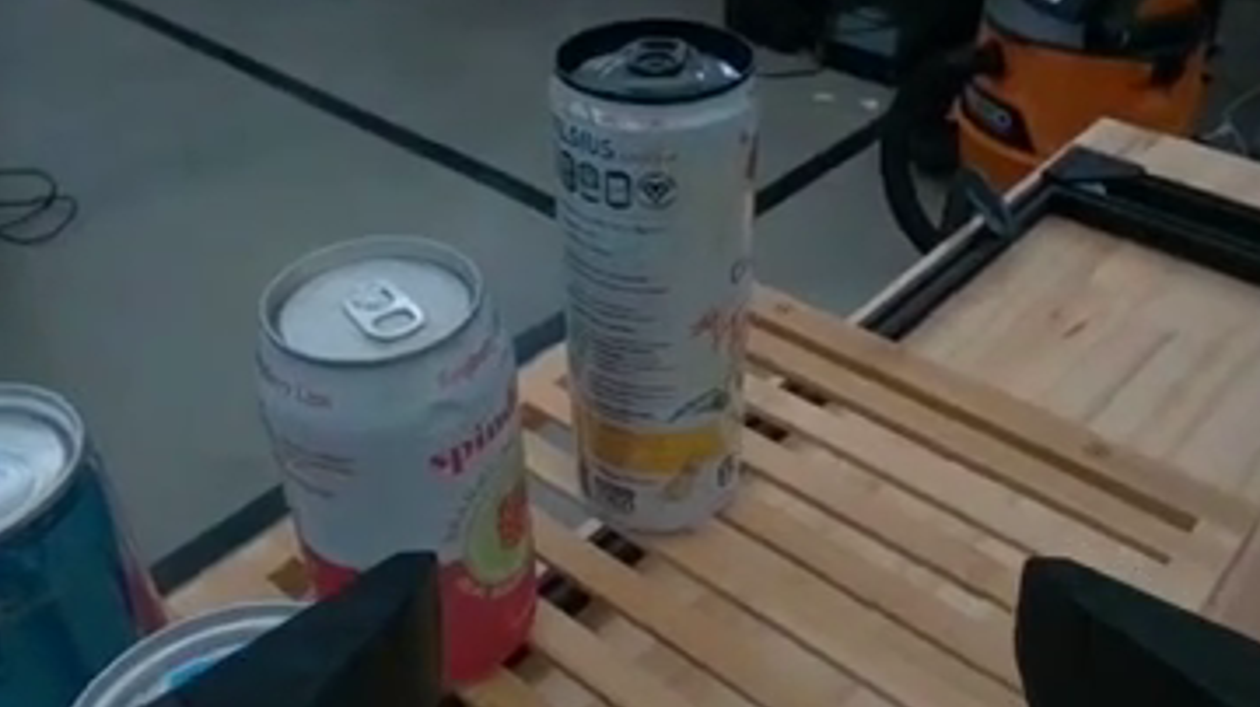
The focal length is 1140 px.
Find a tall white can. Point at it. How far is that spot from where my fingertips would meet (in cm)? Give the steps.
Where the fingertips would meet: pixel (759, 622), depth ≈ 11.0 cm
Tall white can: pixel (652, 75), depth ≈ 29.8 cm
Forward = object depth - fingertip depth = 29.8 - 11.0 = 18.8 cm
Right of the fingertips ≈ -1.1 cm
Down from the fingertips ≈ -11.1 cm
Total distance = √(forward² + right² + down²) = √(18.8² + (-1.1)² + (-11.1)²) = 21.9 cm
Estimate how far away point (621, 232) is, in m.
0.30
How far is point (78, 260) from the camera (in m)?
2.44
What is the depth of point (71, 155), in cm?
281.0
